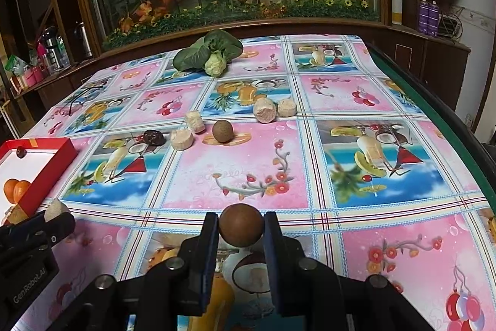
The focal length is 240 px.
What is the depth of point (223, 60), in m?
0.41
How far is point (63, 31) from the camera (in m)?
1.09
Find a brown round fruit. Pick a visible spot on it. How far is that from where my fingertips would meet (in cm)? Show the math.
Where the fingertips would meet: at (240, 225), depth ~ 12.9 cm
Brown round fruit: at (240, 223), depth ~ 10.3 cm
Ahead = object depth - fingertip depth = 10.3 - 12.9 = -2.6 cm
Right of the fingertips ~ 0.0 cm
Down from the fingertips ~ -0.8 cm
Distance = sqrt(ahead**2 + right**2 + down**2) = sqrt((-2.6)**2 + 0.0**2 + (-0.8)**2) = 2.7 cm
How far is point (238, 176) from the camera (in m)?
0.21
